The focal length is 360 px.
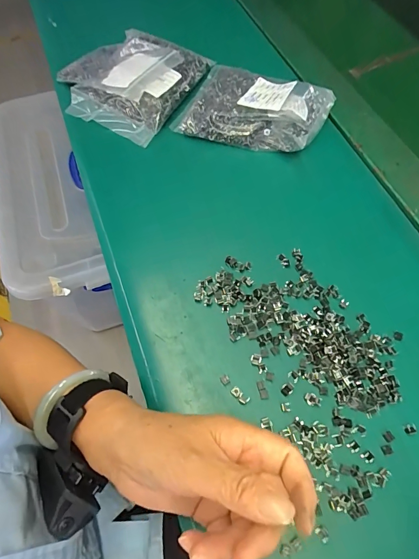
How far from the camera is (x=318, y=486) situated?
0.258m

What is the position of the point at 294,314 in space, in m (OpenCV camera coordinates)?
(0.075, 0.031, 0.315)

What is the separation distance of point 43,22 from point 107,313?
696 millimetres

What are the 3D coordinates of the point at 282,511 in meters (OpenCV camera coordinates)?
(0.039, 0.125, 0.192)

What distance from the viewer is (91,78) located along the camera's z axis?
449mm

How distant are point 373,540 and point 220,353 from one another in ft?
0.544

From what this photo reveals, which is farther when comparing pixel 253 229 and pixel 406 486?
pixel 253 229

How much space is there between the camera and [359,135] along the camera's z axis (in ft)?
1.375

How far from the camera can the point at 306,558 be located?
0.241m

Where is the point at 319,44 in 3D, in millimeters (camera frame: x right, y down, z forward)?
(301, -646, 976)

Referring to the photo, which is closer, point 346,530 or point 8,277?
point 346,530

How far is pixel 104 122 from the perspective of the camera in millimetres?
435

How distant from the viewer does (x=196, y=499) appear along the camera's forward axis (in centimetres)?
23.6

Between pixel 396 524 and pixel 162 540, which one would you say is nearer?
pixel 396 524

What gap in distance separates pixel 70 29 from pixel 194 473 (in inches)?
22.18

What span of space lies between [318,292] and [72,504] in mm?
254

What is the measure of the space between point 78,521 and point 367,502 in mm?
203

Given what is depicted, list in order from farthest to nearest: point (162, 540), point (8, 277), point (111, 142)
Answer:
point (8, 277) > point (111, 142) > point (162, 540)

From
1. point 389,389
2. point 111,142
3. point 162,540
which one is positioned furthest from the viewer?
point 111,142

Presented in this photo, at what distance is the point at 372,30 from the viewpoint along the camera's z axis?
3.265 feet

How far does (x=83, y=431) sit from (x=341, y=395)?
0.651 ft

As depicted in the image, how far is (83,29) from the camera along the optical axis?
0.448m

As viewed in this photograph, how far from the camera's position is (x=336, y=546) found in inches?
9.59
